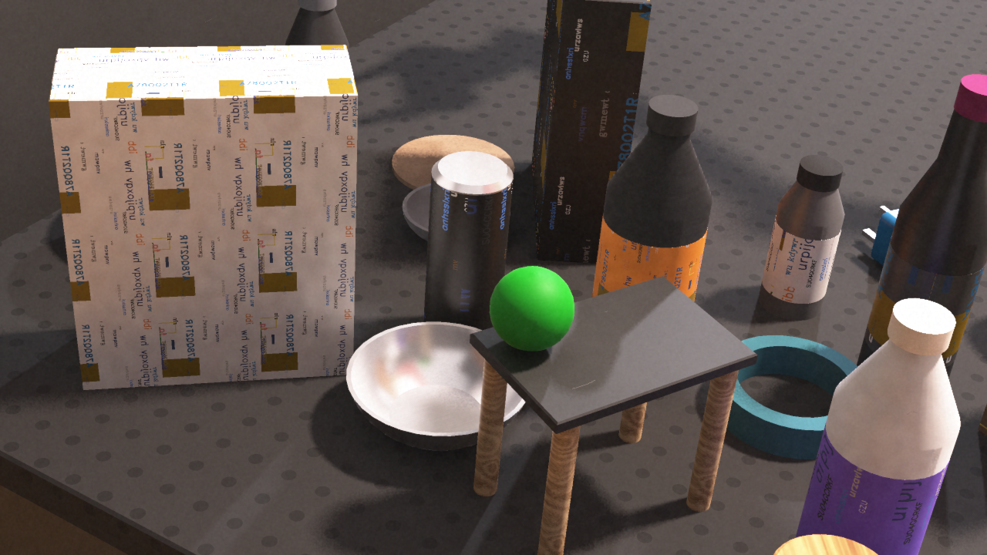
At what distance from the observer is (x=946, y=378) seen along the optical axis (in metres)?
0.686

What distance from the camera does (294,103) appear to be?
0.797 meters

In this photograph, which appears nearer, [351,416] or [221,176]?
[221,176]

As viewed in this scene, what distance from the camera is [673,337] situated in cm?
78.0

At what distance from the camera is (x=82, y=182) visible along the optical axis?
80.1cm

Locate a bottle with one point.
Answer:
(803,241)

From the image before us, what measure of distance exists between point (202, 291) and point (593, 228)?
12.36 inches

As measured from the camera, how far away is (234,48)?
842 millimetres

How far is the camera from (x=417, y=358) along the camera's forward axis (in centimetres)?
91.0

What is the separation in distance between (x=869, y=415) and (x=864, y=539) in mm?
74

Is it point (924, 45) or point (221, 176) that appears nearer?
point (221, 176)

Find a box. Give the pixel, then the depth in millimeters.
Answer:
[207,210], 826 millimeters

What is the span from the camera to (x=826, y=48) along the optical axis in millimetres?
1423

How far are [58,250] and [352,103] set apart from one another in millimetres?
328

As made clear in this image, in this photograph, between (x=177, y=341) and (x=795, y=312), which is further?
(x=795, y=312)

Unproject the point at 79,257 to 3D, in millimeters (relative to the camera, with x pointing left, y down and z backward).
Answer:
(249, -12, -828)

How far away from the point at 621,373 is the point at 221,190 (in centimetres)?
26.4

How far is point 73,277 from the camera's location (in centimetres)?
83.5

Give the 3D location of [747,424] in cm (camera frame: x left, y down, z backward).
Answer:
(-16.2, 9.4, -88.0)
